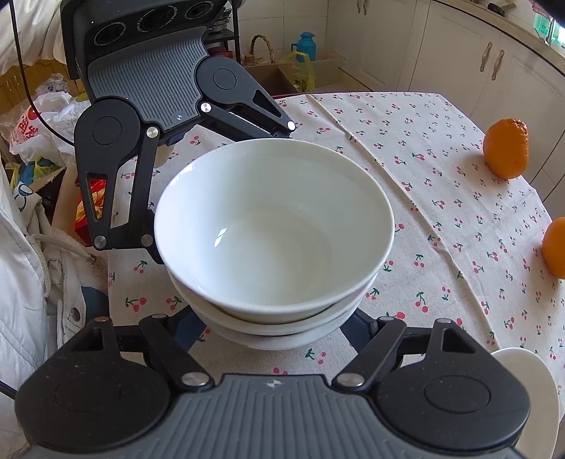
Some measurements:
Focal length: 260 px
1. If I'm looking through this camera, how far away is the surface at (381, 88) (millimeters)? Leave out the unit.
1210
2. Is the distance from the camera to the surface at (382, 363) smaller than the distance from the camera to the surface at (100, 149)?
Yes.
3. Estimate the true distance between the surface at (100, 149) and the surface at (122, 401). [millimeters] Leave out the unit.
131
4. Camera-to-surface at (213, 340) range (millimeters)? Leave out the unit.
173
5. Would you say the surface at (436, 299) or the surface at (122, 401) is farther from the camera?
surface at (436, 299)
